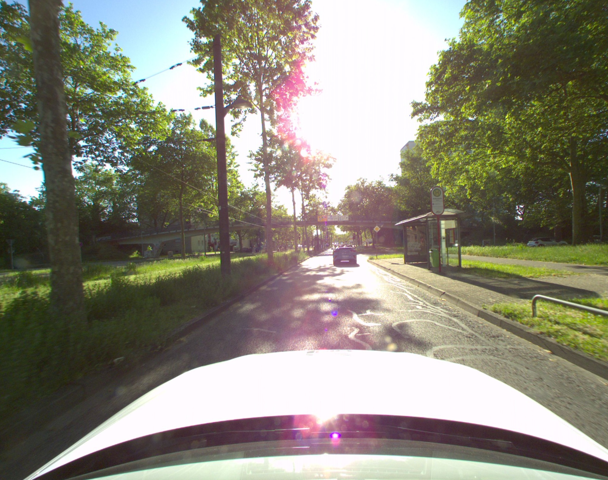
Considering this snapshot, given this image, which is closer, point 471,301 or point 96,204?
point 471,301

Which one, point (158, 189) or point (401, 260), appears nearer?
point (401, 260)

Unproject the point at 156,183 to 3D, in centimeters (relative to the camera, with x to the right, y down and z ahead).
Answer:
(-1244, -474, 2513)

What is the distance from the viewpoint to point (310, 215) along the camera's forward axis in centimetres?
5956

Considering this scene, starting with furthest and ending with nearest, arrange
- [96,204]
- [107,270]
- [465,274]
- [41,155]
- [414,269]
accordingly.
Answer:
[96,204], [107,270], [414,269], [465,274], [41,155]

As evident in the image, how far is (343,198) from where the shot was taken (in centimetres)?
6682

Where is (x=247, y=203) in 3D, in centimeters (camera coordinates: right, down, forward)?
(-1322, -870, 6919)

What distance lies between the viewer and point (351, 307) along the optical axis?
6.53 metres

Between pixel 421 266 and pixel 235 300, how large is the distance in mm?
9925

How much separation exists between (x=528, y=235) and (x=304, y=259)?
139 ft

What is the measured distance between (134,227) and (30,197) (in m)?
20.2

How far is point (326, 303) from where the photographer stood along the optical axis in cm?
704

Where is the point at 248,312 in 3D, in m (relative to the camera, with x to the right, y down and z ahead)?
(-1.22, 1.62, 6.50)

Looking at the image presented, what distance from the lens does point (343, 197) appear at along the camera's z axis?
2657 inches

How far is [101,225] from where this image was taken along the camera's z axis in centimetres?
5628

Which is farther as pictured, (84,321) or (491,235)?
(491,235)

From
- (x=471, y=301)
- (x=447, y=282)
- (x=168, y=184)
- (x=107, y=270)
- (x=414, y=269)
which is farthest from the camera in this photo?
(x=168, y=184)

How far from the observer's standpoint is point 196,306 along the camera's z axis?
6718 millimetres

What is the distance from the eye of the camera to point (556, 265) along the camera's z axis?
1062cm

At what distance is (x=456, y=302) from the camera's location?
21.2 feet

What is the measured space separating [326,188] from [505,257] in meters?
25.7

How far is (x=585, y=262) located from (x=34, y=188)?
240 feet

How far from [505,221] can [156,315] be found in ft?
184
